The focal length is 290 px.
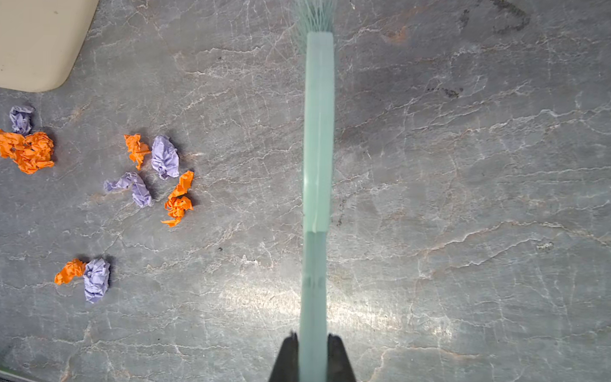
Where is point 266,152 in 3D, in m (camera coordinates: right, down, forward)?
(-0.038, -0.037, 0.292)

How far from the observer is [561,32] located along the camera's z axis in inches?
8.57

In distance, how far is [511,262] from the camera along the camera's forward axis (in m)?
0.237

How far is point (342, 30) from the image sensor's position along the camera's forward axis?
264 millimetres

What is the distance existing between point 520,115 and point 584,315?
15.6 cm

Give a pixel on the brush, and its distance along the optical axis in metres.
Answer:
(319, 128), 0.098 metres

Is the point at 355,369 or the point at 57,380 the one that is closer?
the point at 355,369

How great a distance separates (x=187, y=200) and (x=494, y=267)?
29.7 centimetres

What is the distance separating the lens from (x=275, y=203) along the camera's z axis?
0.961 feet

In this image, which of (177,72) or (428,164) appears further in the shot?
(177,72)

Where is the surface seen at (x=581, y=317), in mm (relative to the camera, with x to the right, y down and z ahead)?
(218, 94, 226)

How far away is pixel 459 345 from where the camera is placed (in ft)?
0.827

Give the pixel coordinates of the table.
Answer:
(518, 208)

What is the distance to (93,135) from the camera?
0.356 metres

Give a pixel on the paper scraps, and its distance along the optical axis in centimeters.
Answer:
(26, 150), 37.5 centimeters

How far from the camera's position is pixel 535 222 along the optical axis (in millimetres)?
230

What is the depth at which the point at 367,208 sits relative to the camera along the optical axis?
0.267 meters

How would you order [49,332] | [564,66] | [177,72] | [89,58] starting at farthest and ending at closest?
[49,332] > [89,58] > [177,72] > [564,66]

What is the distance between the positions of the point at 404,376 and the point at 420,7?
308 mm

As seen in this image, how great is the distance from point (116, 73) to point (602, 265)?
0.498m
